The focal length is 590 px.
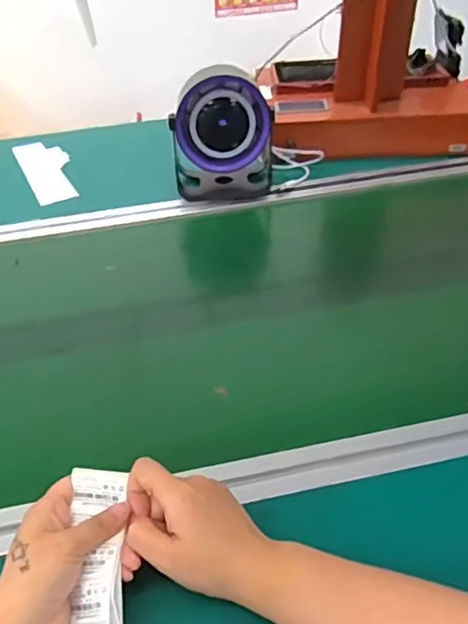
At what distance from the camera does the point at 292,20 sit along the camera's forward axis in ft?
6.546

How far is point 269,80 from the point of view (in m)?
0.998

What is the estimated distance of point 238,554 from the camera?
1.187ft

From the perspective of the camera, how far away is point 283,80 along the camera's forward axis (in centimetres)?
95.5

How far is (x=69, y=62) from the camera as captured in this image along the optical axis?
1895 millimetres

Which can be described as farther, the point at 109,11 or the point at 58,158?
the point at 109,11

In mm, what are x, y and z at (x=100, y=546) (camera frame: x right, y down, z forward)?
(-89, 156, 381)

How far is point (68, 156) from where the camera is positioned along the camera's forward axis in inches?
35.80

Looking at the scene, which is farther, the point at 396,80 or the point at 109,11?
the point at 109,11

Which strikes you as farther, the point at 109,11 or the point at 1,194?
the point at 109,11

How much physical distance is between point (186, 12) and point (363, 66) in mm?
1289

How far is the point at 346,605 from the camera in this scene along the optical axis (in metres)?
0.340

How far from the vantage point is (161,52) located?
1984mm

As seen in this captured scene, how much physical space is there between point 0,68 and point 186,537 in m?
1.867

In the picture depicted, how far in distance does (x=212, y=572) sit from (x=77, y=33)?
1.884 m

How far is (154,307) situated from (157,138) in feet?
1.068

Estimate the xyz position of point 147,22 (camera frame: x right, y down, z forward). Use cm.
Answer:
(-28.9, -93.5, 193.9)

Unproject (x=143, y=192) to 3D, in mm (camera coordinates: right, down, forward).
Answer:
(-133, -172, 857)

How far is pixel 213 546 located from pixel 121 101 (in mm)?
1886

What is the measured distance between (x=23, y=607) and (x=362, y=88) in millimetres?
791

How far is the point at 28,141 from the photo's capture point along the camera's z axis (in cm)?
94.2
